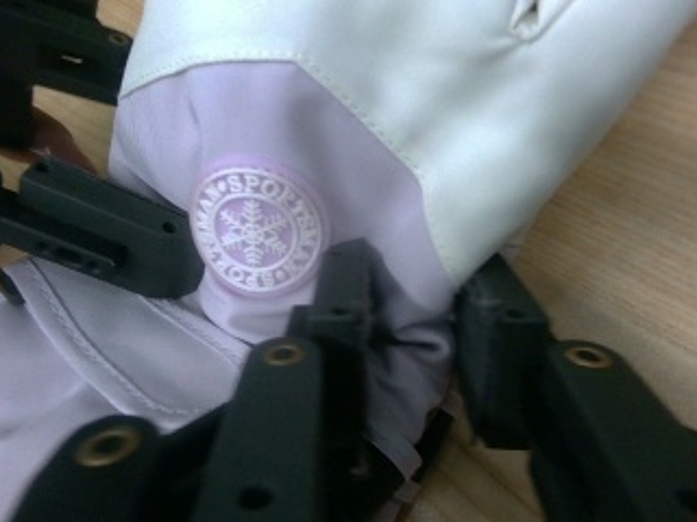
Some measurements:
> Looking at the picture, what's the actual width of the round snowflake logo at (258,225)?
Around 2.5 cm
